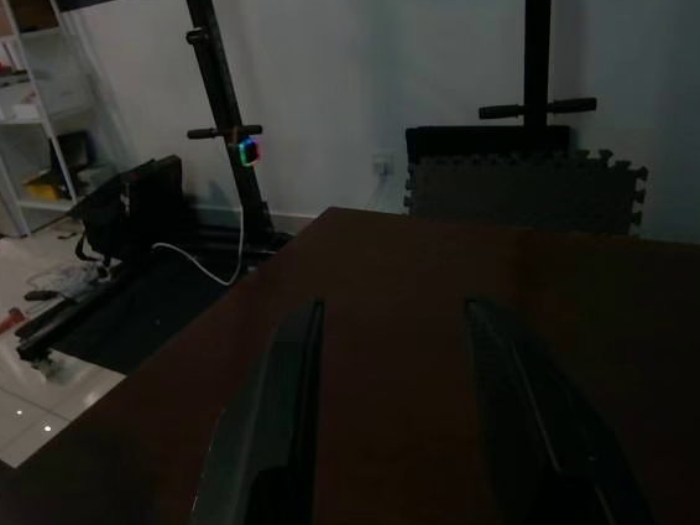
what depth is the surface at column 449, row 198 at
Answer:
122.4 centimetres.
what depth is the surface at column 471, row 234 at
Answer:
46.3 centimetres.
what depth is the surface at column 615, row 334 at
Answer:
32.2 centimetres.
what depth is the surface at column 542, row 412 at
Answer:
7.5 centimetres.
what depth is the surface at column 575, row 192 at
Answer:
106.9 centimetres.
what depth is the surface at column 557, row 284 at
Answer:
38.0 centimetres.
